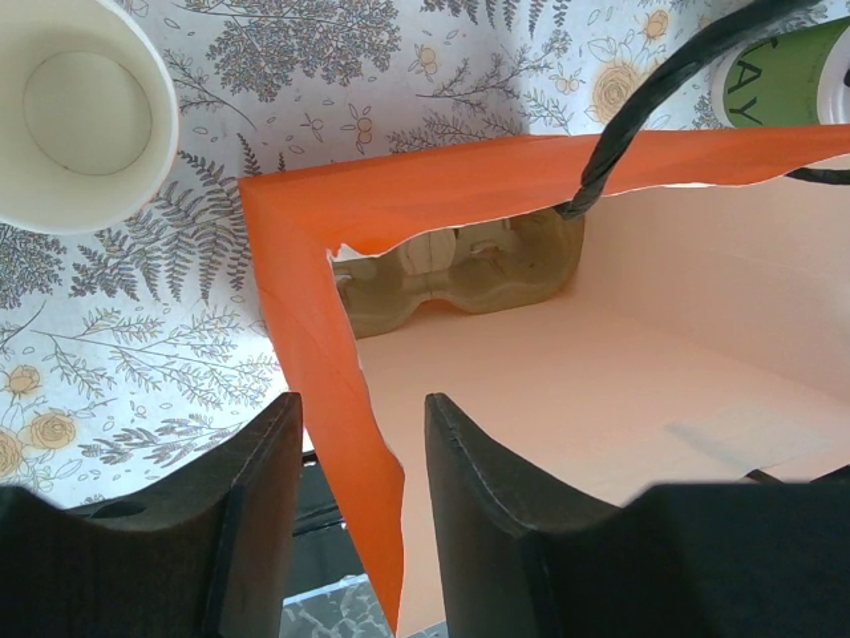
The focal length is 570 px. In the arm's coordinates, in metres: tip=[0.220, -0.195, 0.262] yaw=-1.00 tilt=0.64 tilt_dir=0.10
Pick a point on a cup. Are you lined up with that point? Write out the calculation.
Cup: pixel (37, 96)
Going straight down, the gripper lands at: (366, 397)
Offset right in the image ~ -0.104 m
Offset up in the image ~ 0.086 m
Image right, in the arm's axes = (cos(yaw), sin(yaw)) = (cos(-1.00), sin(-1.00)) = (0.540, -0.841)
Image up, in the arm's axes = (-sin(yaw), cos(yaw)) = (0.841, 0.540)
Move = offset right * image right + offset up * image up = -0.104 * (0.540, -0.841) + 0.086 * (0.841, 0.540) = (0.016, 0.134) m
Target = tip + move = (0.220, -0.195) + (0.016, 0.134) = (0.236, -0.061) m
Length of the move = sqrt(0.016**2 + 0.134**2) = 0.135 m
Lined up (within 0.02 m)? 0.135 >= 0.02, so no
